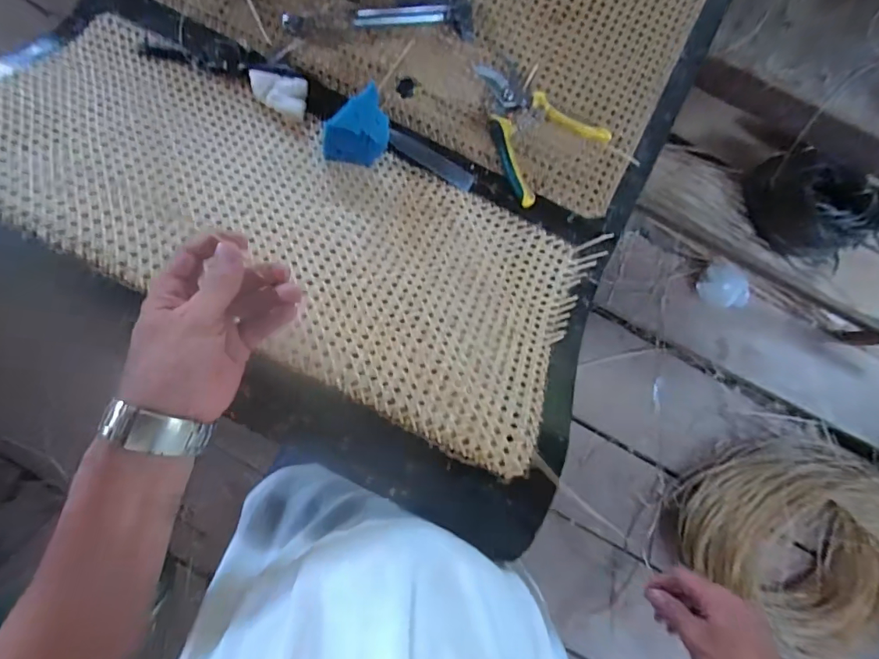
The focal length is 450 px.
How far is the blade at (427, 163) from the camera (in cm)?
57.8
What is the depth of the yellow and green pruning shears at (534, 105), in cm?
57.3
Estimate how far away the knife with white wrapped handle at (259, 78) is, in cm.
56.5
